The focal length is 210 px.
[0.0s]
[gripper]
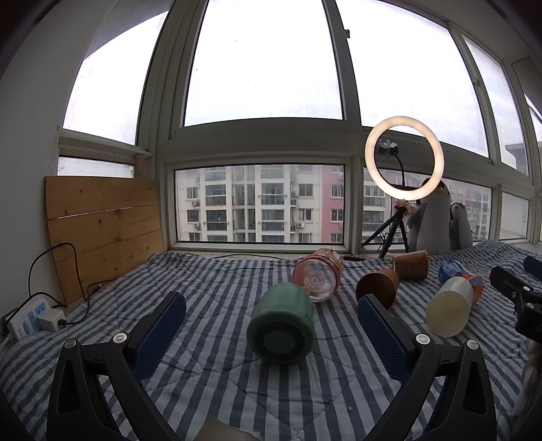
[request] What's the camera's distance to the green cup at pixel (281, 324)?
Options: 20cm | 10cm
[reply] 20cm
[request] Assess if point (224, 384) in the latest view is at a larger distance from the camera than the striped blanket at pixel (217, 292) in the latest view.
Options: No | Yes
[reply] No
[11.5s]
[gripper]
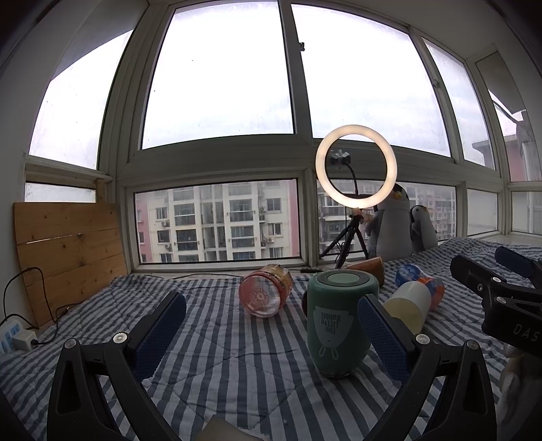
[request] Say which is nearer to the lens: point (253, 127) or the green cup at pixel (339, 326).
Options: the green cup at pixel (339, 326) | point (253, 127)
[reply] the green cup at pixel (339, 326)
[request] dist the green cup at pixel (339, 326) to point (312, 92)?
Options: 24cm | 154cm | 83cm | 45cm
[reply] 83cm
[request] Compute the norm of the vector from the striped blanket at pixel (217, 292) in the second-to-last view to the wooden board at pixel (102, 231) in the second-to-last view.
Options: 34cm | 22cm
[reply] 34cm
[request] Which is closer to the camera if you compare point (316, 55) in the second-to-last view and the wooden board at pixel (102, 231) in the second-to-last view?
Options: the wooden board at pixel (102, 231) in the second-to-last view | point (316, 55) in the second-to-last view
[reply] the wooden board at pixel (102, 231) in the second-to-last view
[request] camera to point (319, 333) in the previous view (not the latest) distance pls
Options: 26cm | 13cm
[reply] 26cm
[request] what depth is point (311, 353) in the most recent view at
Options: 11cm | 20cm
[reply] 20cm
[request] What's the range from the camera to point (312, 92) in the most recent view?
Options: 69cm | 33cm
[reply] 69cm
